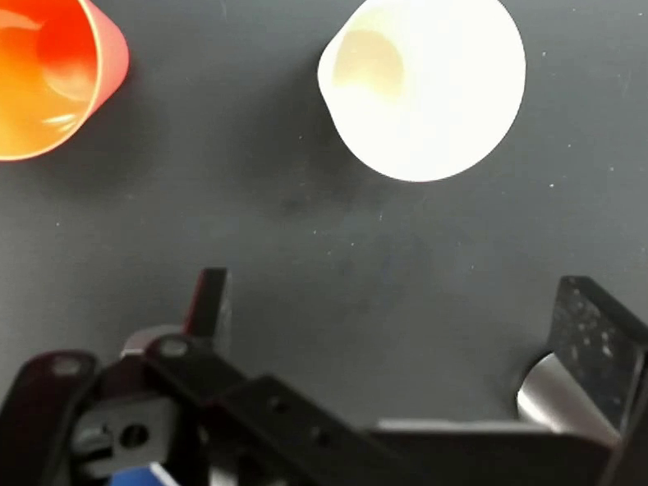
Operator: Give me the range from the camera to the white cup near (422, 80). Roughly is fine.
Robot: I'd say 40 centimetres.
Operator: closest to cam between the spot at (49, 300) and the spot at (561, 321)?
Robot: Going with the spot at (561, 321).
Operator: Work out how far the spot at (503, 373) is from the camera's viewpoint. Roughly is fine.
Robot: Close to 50 centimetres.
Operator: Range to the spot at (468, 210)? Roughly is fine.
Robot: The spot at (468, 210) sits about 45 centimetres away.
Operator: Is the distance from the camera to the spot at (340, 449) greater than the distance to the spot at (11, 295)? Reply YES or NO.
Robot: NO
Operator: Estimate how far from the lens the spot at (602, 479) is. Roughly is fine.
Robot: Estimated at 8 centimetres.
